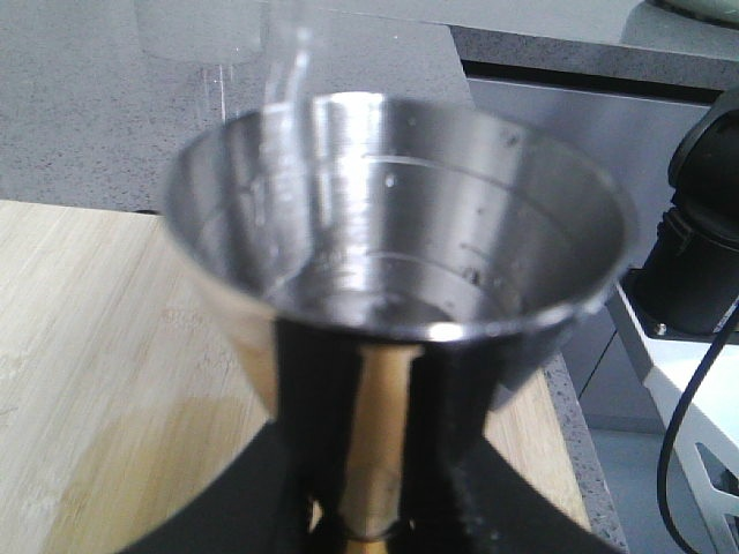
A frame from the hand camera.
Tell me if the open cup at pixel (400, 219) is beyond 5.1 cm from the camera.
A) No
B) Yes
B)
Which sits closer to the camera, the spot at (199, 204) or the spot at (682, 61), in this frame?
A) the spot at (682, 61)
B) the spot at (199, 204)
B)
Which of the spot at (17, 462) and the spot at (506, 204) is at the greater distance from the camera?
A) the spot at (506, 204)
B) the spot at (17, 462)
B)
Which one is more distant from the lens: the spot at (468, 308) or the spot at (134, 22)?
A) the spot at (134, 22)
B) the spot at (468, 308)
A)
Estimate the distance between the camera and the spot at (590, 291).
A) 5.7 cm
B) 8.0 cm
B)
In the actual world, the spot at (199, 204) is how far from the open cup at pixel (400, 219)?
A) 7.7 cm
B) 4.3 cm
B)
